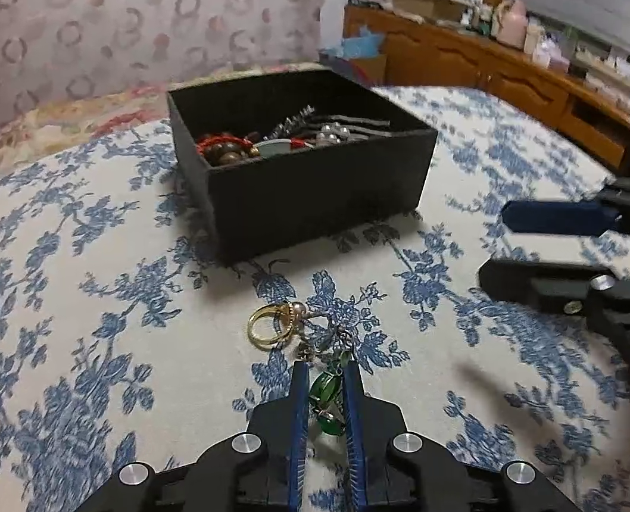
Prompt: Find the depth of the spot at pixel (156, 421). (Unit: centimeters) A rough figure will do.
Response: 12

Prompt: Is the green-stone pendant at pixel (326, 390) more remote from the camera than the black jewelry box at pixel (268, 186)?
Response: nope

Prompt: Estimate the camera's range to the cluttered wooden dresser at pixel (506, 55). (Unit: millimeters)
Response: 1157

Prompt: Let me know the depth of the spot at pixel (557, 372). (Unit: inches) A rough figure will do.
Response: 6

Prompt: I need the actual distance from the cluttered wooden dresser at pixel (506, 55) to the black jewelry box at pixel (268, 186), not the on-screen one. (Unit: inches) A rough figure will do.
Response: 58

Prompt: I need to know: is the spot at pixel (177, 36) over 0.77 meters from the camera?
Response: yep

